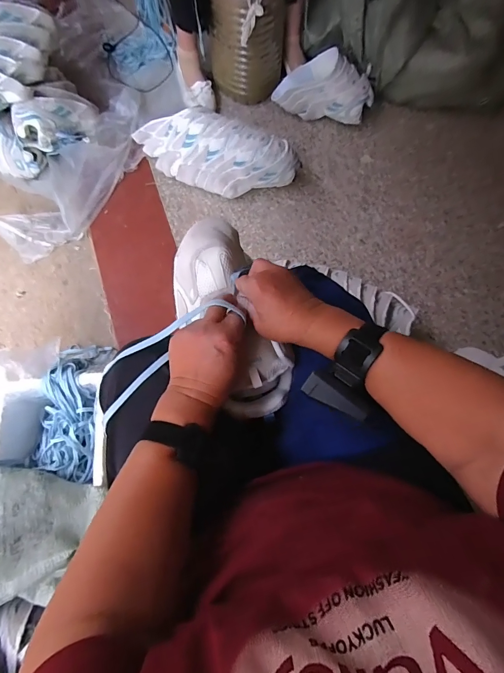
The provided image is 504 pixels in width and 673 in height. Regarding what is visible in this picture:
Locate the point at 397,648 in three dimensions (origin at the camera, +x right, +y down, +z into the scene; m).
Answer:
(0.074, 0.159, 0.181)

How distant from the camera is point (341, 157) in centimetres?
107.4

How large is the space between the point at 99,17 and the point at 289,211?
978mm

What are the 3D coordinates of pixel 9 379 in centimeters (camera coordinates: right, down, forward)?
(-49.6, 8.8, 72.5)

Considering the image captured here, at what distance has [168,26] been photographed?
1.09 meters

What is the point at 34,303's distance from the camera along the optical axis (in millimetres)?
953

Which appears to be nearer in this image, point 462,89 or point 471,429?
point 471,429

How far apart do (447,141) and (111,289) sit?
1079 mm

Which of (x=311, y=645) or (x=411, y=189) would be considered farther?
(x=411, y=189)

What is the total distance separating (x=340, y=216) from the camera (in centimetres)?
100.5

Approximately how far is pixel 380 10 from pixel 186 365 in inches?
47.95

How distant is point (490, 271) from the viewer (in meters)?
0.94

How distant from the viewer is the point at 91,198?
99.0 centimetres

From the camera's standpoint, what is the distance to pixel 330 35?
1.08 metres

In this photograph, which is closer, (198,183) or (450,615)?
(450,615)

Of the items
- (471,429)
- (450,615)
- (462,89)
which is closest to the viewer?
(450,615)

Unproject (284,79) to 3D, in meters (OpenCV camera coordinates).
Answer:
(0.101, -0.795, 1.099)

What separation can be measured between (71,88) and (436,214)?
111.4 centimetres

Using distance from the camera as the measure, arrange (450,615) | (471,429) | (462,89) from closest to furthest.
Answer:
(450,615), (471,429), (462,89)

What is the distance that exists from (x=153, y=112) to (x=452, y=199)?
3.007 feet

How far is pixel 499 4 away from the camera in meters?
0.96

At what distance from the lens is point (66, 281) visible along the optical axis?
95.7 cm

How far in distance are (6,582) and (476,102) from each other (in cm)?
156.9
